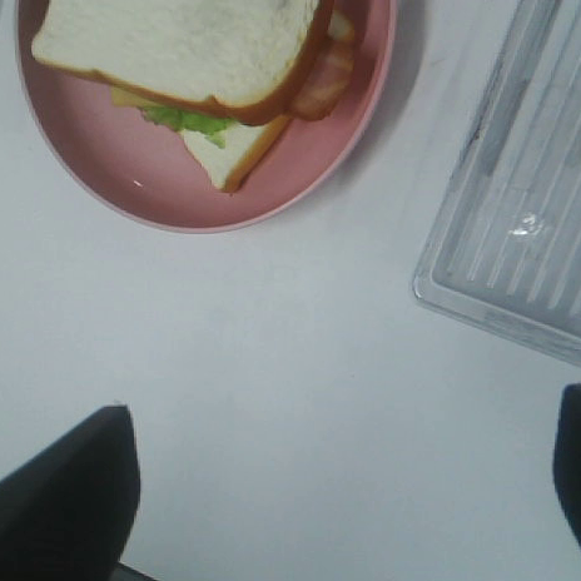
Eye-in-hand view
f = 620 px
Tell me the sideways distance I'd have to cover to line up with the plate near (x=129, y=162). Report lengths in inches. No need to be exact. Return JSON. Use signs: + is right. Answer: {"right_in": -4}
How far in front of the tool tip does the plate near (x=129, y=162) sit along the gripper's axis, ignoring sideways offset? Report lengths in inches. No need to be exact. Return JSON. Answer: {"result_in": 10}
